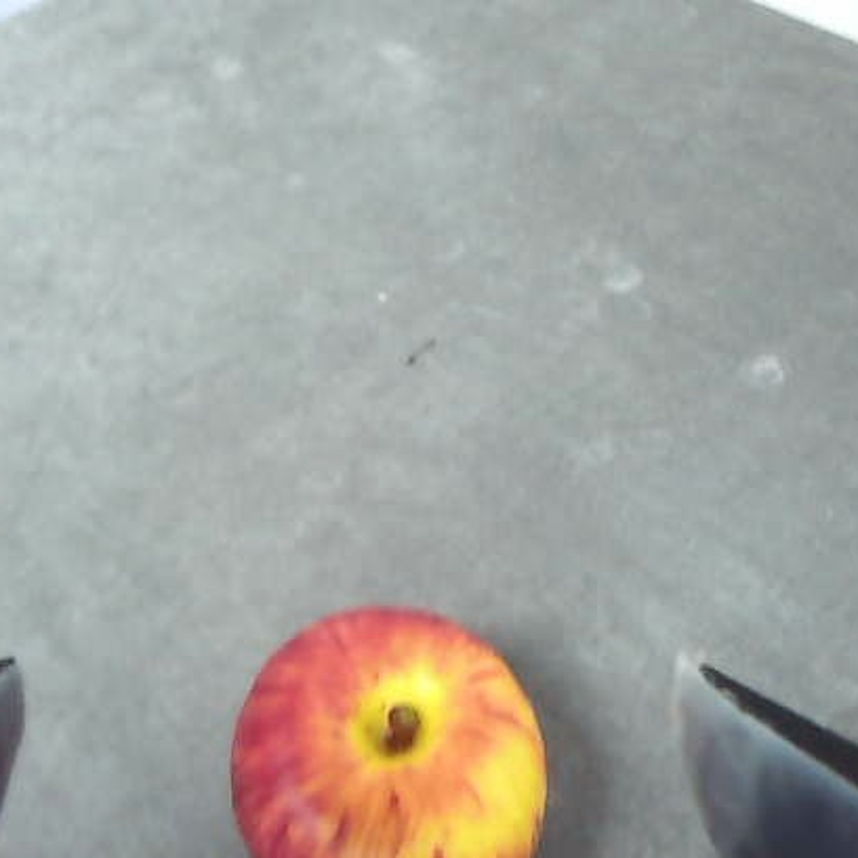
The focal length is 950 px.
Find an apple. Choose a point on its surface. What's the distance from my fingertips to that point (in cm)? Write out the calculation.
Where the fingertips would meet: at (360, 684), depth ≈ 13.4 cm
Apple: at (390, 768), depth ≈ 19.4 cm
Ahead = object depth - fingertip depth = 19.4 - 13.4 = 6.0 cm
Right of the fingertips ≈ 0.6 cm
Down from the fingertips ≈ 2.9 cm
Straight-line distance = √(ahead² + right² + down²) = √(6.0² + 0.6² + 2.9²) = 6.7 cm
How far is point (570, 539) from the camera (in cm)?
29.4
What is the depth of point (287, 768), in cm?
19.8
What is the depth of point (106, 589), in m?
0.30
